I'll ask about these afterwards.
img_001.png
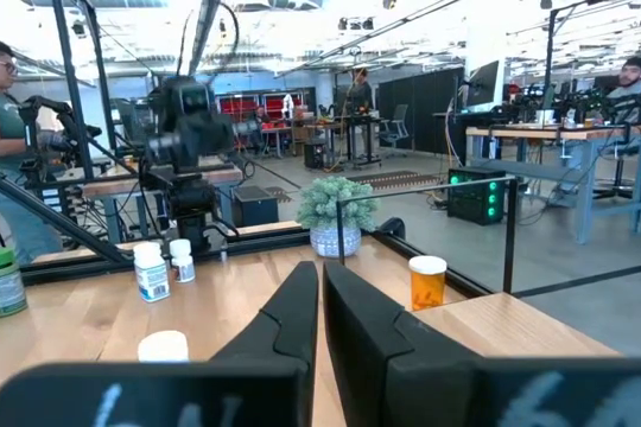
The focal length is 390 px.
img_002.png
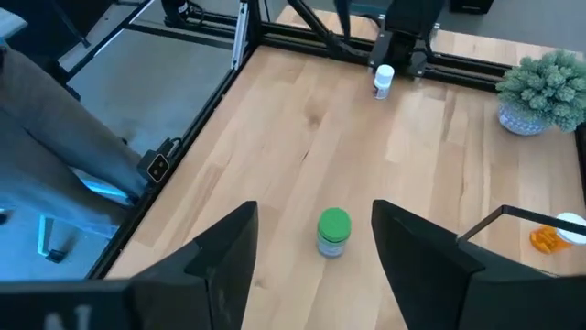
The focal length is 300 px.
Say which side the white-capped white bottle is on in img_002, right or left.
right

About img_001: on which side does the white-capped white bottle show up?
left

